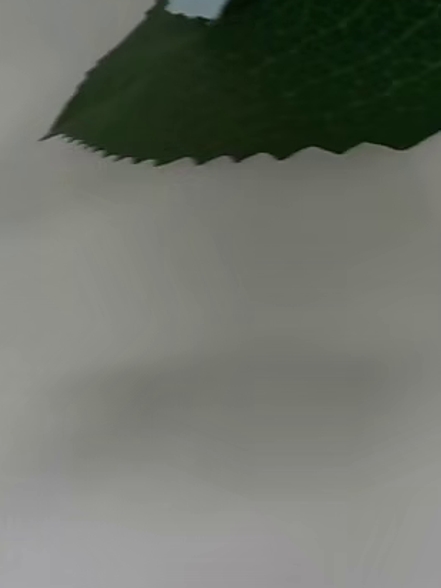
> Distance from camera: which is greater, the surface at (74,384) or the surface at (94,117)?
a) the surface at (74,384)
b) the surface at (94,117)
a)
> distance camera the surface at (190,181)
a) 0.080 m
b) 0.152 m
b)
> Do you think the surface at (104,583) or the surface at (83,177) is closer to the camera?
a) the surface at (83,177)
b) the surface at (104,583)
a)
